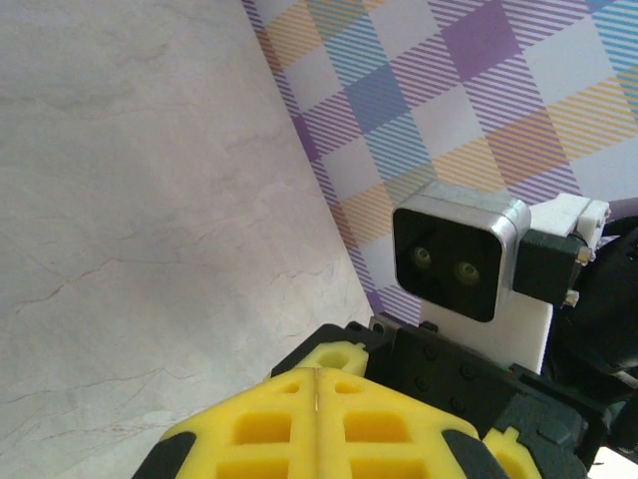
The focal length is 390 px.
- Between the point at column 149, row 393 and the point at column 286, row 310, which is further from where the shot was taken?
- The point at column 286, row 310.
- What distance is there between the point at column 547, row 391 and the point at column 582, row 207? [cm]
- Approximately 6.6 cm.
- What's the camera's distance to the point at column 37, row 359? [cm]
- Approximately 21.5 cm.
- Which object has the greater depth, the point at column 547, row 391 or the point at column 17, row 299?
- The point at column 17, row 299.
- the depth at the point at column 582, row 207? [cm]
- Approximately 13.2 cm.
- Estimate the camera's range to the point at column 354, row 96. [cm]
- Approximately 67.6 cm.
